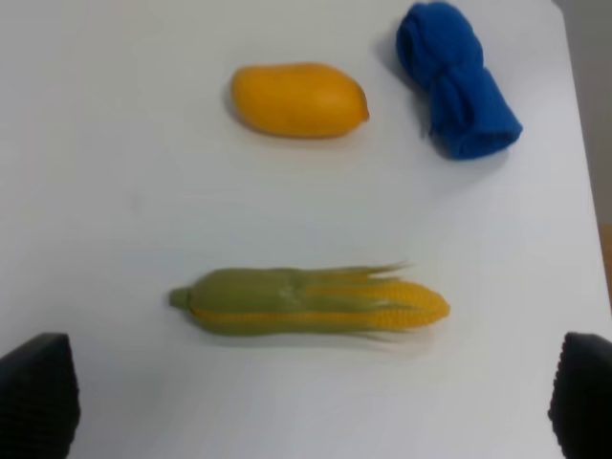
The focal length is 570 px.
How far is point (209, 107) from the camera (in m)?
0.532
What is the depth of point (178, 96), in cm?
53.6
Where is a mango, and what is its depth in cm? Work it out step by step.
Pixel: (298, 100)
Opposite edges: (231, 100), (365, 100)
Apparent span = 365 − 231 = 134 px
Actual span ≈ 11.5 cm
Depth = focal length × actual span / apparent span = 570 × 11.5 / 134 = 48.9 cm
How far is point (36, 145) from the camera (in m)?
0.501
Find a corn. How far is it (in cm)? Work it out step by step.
Pixel: (311, 301)
Opposite edges: (169, 303), (443, 298)
Apparent span = √((443 − 169)² + (303 − 298)²) = 274 px
Actual span ≈ 20.0 cm
Depth = focal length × actual span / apparent span = 570 × 20.0 / 274 = 41.6 cm
